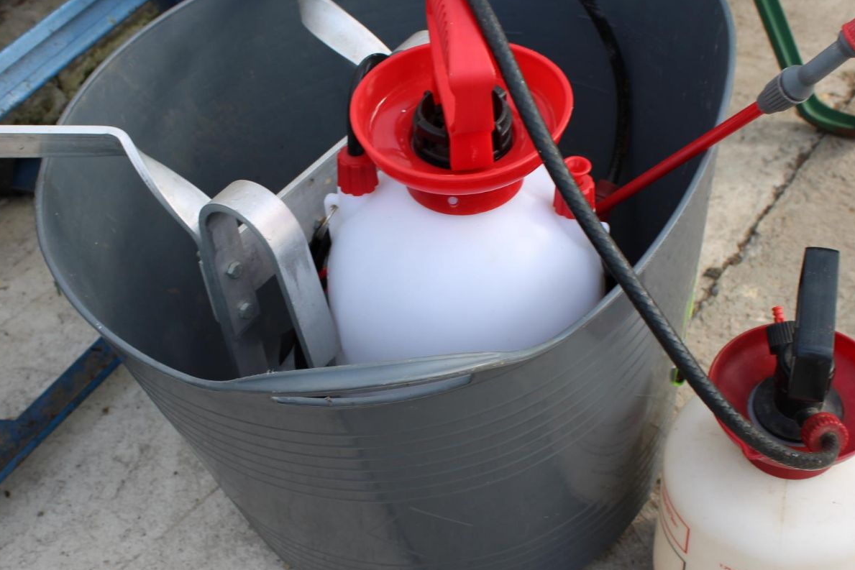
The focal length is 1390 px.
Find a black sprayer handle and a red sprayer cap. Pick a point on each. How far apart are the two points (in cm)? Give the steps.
Black sprayer handle: pixel (814, 327), depth ≈ 97.9 cm
Red sprayer cap: pixel (454, 109), depth ≈ 97.4 cm
Gap in the image plane ≈ 29.7 cm
Depth gap = 97.9 - 97.4 = 0.5 cm
Distance = √(gap in the image plane² + depth gap²) = √(29.7² + 0.5²) = 29.7 cm
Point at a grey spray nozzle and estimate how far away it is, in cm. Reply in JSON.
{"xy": [832, 57], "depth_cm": 92.4}
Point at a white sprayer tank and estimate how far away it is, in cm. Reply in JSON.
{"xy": [454, 201], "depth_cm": 106.5}
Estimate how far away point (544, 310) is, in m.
1.077
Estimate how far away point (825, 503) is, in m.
1.069
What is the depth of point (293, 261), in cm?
103.8
